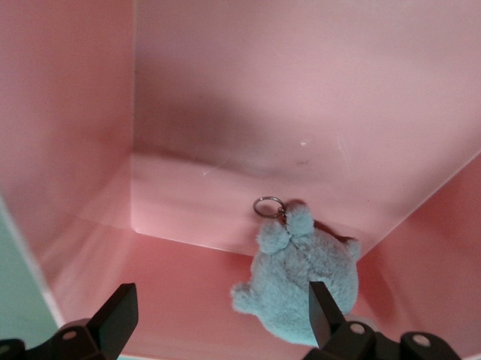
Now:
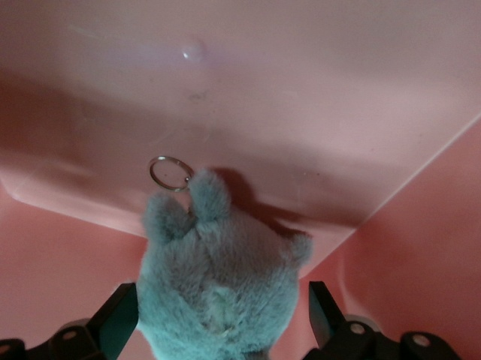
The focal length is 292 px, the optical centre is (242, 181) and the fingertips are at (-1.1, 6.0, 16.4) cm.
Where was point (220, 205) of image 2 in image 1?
[309, 226]
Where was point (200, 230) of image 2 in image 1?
[296, 243]
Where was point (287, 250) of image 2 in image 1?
[347, 251]
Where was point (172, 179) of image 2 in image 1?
[269, 210]
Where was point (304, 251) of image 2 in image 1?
[355, 251]
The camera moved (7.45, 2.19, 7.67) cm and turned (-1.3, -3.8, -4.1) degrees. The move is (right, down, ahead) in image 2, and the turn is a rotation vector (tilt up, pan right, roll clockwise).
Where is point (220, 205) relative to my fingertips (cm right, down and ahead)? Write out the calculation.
In image 1: (309, 226)
Lens distortion: small
With the camera's turn undone = (309, 226) rotated by (1.3, 3.8, 4.1) degrees = (326, 225)
Shift in x = 326 - 220 = 106 px
Pixels from centre = 326 - 242 = 84 px
Depth = (focal length * move right - pixels from centre * move ahead) / shift = (292 * 7.45 - 84 * 7.67) / 106 = (2175.4 - 644.28) / 106 = 1531.12 / 106 = 14.4 cm
Right of the camera = (x - centre x) * depth / focal length = (220 - 242) * 14.4 / 292 = -1.1 cm
Down from the camera = (y - centre y) * depth / focal length = (205 - 181) * 14.4 / 292 = 1.2 cm
From the fingertips = (right, down, depth) - fingertips = (-1.1, 1.2, 14.4) - (-1.1, 6.0, 16.4) = (0.0, -4.8, -2.0) cm
Would closing now pinch that exact spot? no
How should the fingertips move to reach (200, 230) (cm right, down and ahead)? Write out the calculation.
In image 1: (296, 243)
Lens distortion: small
With the camera's turn undone = (296, 243) rotated by (1.3, 3.8, 4.1) degrees = (312, 241)
Shift in x = 312 - 200 = 112 px
Pixels from centre = 312 - 242 = 70 px
Depth = (focal length * move right - pixels from centre * move ahead) / shift = (292 * 7.45 - 70 * 7.67) / 112 = (2175.4 - 536.9) / 112 = 1638.5 / 112 = 14.6 cm
Right of the camera = (x - centre x) * depth / focal length = (200 - 242) * 14.6 / 292 = -2.1 cm
Down from the camera = (y - centre y) * depth / focal length = (230 - 181) * 14.6 / 292 = 2.4 cm
From the fingertips = (right, down, depth) - fingertips = (-2.1, 2.4, 14.6) - (-1.1, 6.0, 16.4) = (-1.0, -3.6, -1.8) cm
Would closing now pinch that exact spot? no
